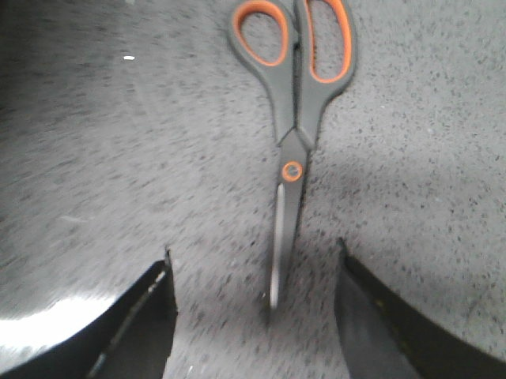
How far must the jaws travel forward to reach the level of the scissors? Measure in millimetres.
about 126 mm
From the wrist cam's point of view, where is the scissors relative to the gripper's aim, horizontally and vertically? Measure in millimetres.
right: 26 mm / up: 34 mm
